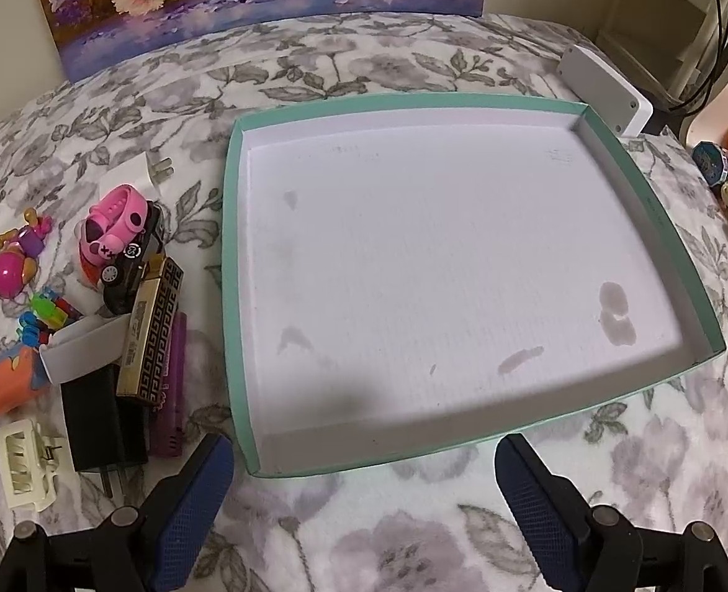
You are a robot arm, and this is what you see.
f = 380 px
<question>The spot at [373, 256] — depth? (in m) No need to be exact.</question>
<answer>0.22 meters</answer>
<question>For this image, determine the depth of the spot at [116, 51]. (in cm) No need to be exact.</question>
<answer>36 centimeters</answer>
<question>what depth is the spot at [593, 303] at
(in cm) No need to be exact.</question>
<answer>20 centimeters</answer>
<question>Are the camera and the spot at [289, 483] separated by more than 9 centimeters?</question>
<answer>Yes</answer>
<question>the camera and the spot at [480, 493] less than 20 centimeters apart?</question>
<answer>Yes</answer>
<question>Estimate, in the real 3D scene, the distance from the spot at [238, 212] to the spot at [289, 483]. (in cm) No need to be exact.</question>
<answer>16 centimeters</answer>
